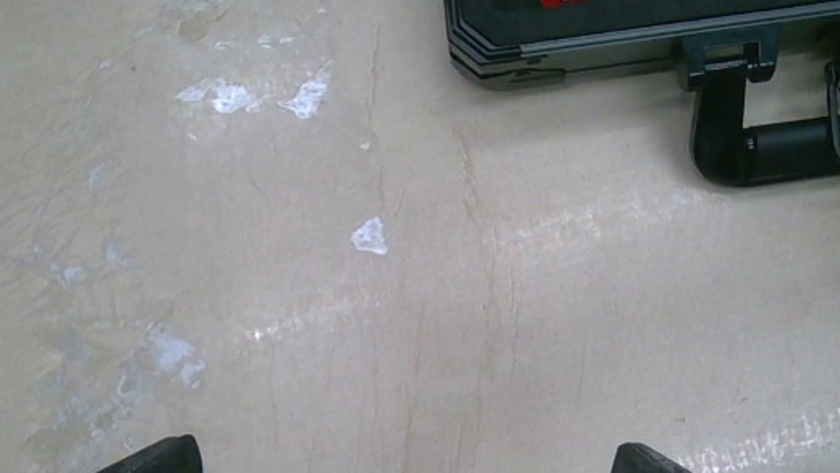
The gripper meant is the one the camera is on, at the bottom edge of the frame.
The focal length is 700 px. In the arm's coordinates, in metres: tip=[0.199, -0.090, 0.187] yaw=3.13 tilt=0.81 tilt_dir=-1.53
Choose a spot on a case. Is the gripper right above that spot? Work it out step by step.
Case: pixel (704, 17)
Where the gripper would land: (441, 376)
Gap right in the picture ≈ 0.099 m
Gap up in the picture ≈ 0.142 m
Picture right, in the arm's axes = (cos(yaw), sin(yaw)) = (cos(3.13), sin(3.13)) = (-1.000, 0.012)
Picture up, in the arm's axes = (-sin(yaw), cos(yaw)) = (-0.012, -1.000)
Move = gap right × picture right + gap up × picture up = 0.099 × (-1.000, 0.012) + 0.142 × (-0.012, -1.000) = (-0.101, -0.141) m
Goal = tip + move = (0.199, -0.090) + (-0.101, -0.141) = (0.098, -0.231) m
Distance to move = √((-0.101)² + (-0.141)²) = 0.173 m
Lined up (within 0.02 m)? 0.173 ≥ 0.02, so no
